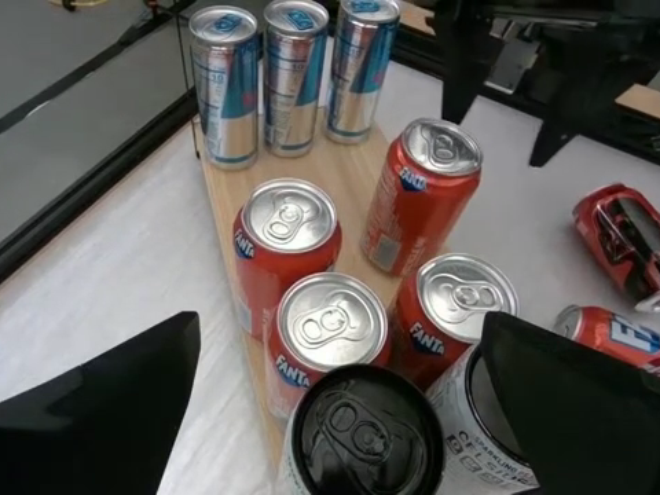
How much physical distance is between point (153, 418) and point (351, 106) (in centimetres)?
39.6

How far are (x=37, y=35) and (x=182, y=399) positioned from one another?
8.553 feet

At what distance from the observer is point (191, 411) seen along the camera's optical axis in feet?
1.102

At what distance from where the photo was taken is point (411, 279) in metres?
0.243

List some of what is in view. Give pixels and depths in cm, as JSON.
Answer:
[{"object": "black-top can", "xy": [365, 429], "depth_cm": 15.8}]

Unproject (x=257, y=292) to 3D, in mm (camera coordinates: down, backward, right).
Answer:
(27, -264, -44)

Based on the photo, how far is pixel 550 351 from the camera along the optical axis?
8.5 centimetres

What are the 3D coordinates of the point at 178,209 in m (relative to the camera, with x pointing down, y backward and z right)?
(-0.039, -0.446, -0.156)

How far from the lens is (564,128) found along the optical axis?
26.0 cm

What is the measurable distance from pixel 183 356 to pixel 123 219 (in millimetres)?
383

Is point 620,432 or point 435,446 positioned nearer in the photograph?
point 620,432

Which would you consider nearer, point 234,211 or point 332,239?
point 332,239

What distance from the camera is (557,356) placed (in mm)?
82

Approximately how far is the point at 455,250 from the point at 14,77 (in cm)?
217.3

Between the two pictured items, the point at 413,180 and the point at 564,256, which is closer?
the point at 413,180

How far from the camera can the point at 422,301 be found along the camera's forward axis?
228mm

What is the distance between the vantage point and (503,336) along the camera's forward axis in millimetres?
98

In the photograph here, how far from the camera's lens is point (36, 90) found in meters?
1.813
